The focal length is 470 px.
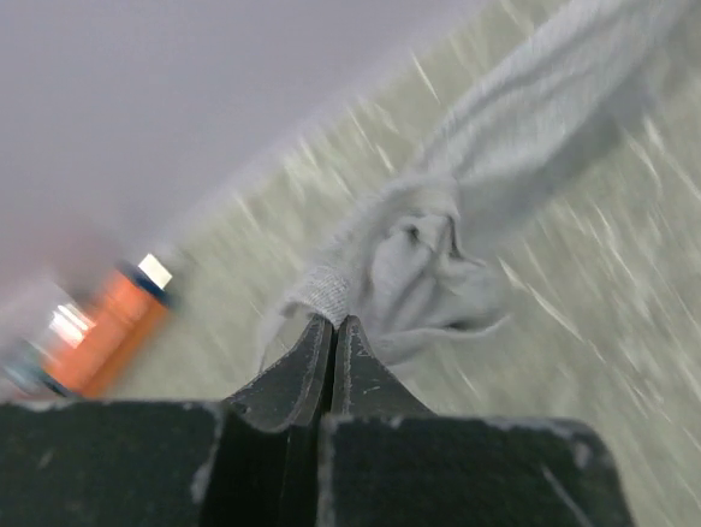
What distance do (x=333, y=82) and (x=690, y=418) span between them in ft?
1.606

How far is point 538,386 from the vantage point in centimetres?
43.4

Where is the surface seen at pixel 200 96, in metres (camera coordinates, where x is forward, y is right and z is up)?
(0.438, -0.139, 0.154)

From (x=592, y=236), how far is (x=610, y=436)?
0.640 ft

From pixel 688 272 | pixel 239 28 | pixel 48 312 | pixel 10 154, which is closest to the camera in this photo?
pixel 10 154

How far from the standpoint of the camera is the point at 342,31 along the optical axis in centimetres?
49.3

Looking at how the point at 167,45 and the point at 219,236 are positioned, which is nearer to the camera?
the point at 167,45

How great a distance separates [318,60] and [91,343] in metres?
0.372

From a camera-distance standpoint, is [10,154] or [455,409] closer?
[10,154]

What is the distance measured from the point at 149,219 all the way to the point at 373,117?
28.7 centimetres

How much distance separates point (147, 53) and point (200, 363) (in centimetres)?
29.9

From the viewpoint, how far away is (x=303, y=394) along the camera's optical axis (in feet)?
0.278

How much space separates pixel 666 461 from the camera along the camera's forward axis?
0.394m

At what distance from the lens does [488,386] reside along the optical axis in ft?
1.448

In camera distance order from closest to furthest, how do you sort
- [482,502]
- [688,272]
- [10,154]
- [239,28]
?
[482,502]
[10,154]
[239,28]
[688,272]

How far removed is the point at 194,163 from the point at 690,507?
1.814 ft

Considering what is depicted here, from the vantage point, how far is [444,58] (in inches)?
23.52

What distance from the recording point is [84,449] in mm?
32

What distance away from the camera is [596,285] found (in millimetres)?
459

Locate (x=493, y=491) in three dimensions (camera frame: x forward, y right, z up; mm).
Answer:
(30, 9, -15)

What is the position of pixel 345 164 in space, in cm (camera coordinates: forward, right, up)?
(56.1, -0.5, 11.8)

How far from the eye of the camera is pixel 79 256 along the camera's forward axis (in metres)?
0.482
